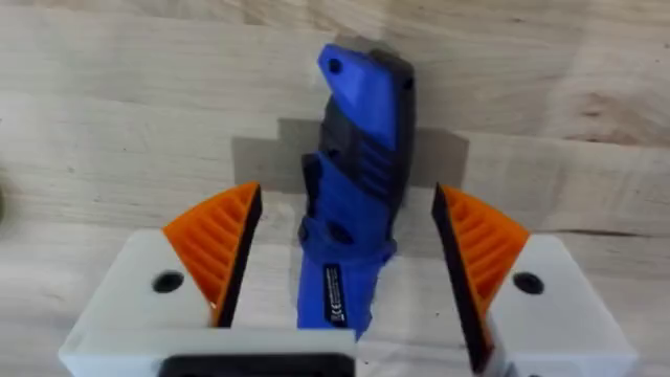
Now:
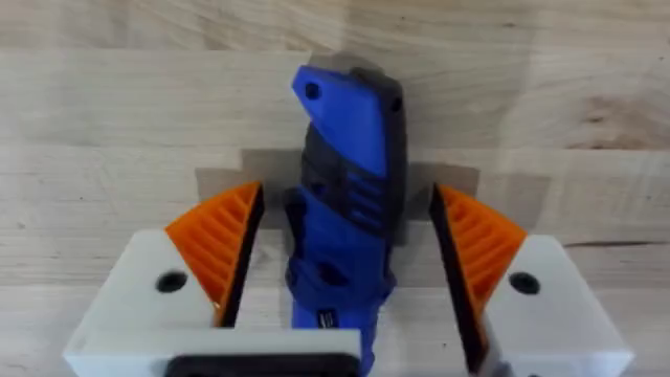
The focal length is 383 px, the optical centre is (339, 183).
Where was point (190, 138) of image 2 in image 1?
[223, 103]
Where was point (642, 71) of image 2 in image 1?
[639, 72]
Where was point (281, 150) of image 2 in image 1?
[302, 120]
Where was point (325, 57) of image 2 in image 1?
[348, 37]
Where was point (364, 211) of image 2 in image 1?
[372, 177]
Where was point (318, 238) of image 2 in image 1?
[330, 199]
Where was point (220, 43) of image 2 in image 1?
[257, 19]
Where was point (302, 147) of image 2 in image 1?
[322, 116]
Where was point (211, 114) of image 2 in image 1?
[244, 83]
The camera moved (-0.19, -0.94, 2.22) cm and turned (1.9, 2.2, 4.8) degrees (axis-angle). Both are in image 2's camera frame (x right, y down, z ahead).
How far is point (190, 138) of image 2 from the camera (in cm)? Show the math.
In image 1: (223, 103)
Lens distortion: small
Without the rotation = (223, 103) rotated by (-1.9, -2.2, -4.8) degrees = (202, 126)
Disparity in x = 202 − 190 = 12 px
Pixels from centre = 202 − 339 = -137 px
Depth = (focal length × move right − pixels from centre × move ahead) / disparity = (383 × (-0.19) − (-137) × 2.22) / 12 = (-72.77 − (-304.14)) / 12 = 231.37 / 12 = 19.3 cm
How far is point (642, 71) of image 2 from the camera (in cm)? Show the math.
In image 1: (639, 72)
Lens distortion: small
Without the rotation = (639, 72) rotated by (-1.9, -2.2, -4.8) degrees = (604, 65)
Disparity in x = 604 − 642 = -38 px
Pixels from centre = 604 − 339 = 265 px
Depth = (focal length × move right − pixels from centre × move ahead) / disparity = (383 × (-0.19) − 265 × 2.22) / (-38) = (-72.77 − 588.3) / (-38) = -661.07 / (-38) = 17.4 cm
